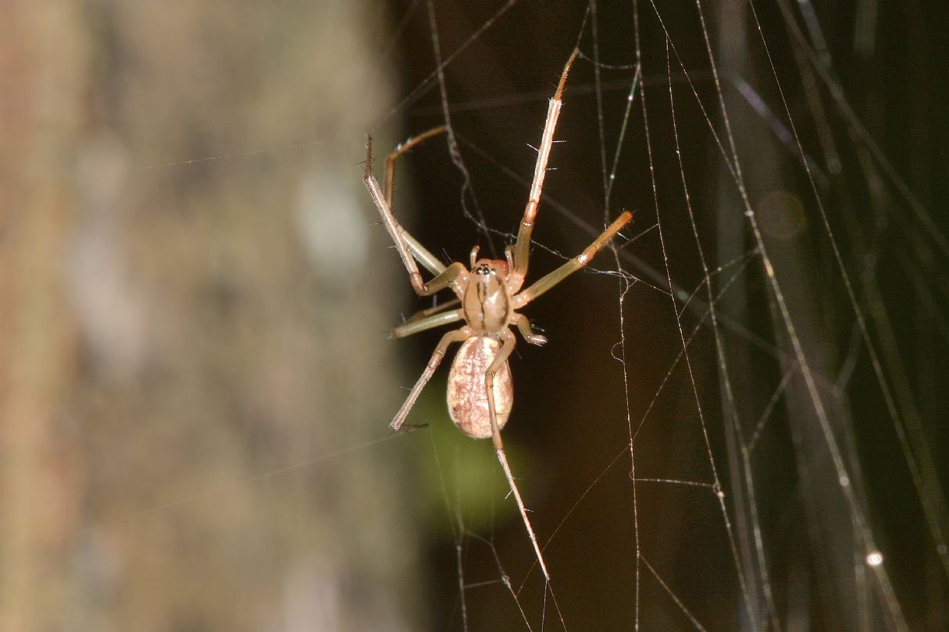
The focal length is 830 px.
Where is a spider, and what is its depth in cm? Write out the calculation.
Position in the image: (480, 307)
Edges: (544, 573), (575, 51)
Size in the image = sqrt((575 - 544)**2 + (573 - 51)**2) = 523 px
Real size ~ 1.9 cm
Depth = focal length * real size / size in the image = 830 * 1.9 / 523 = 3.0 cm
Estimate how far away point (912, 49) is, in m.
0.033
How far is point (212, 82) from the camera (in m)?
0.044
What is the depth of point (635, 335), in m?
0.032
